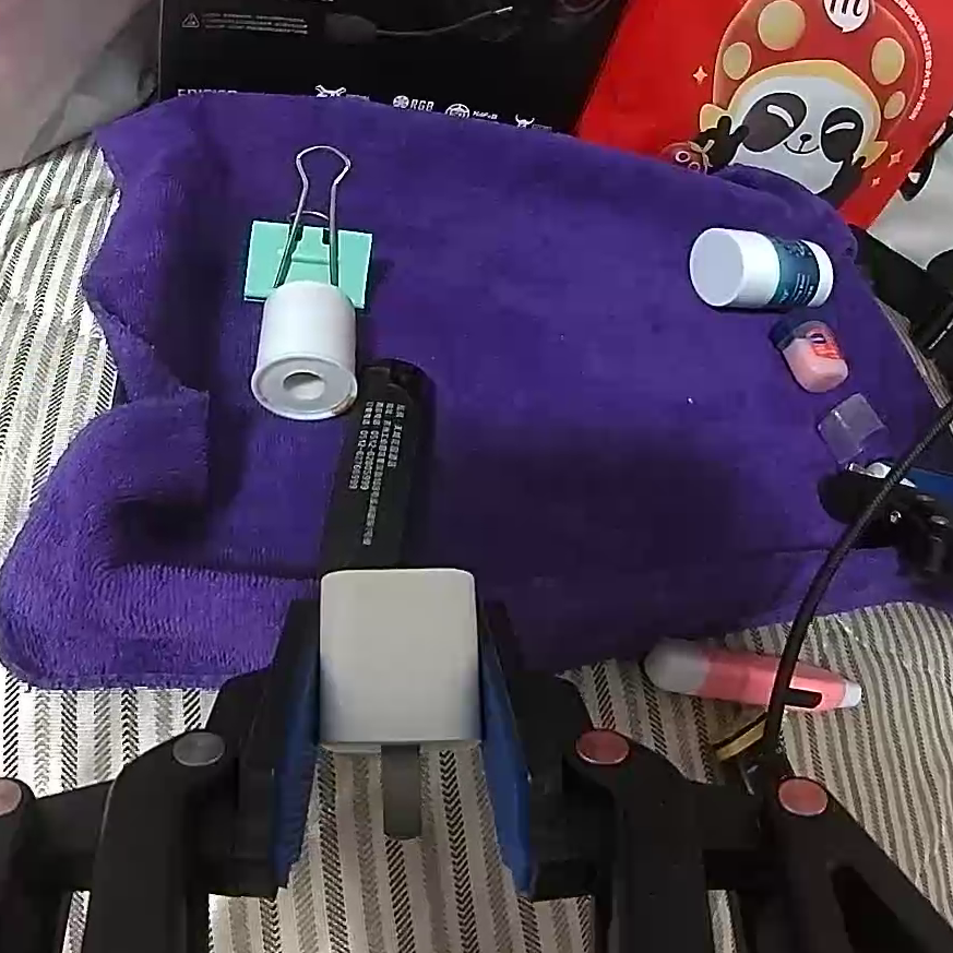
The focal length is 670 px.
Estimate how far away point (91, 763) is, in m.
0.138
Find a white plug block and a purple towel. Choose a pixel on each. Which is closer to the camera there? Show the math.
White plug block: pixel (397, 676), depth ≈ 10.0 cm
Purple towel: pixel (572, 392), depth ≈ 22.9 cm
Compare the depths: 10.0 < 22.9
Closer to the camera: white plug block
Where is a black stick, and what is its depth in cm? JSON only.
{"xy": [381, 457], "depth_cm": 18.1}
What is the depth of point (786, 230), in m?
0.296
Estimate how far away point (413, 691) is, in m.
0.099
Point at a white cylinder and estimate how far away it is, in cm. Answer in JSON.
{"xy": [305, 359], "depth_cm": 18.0}
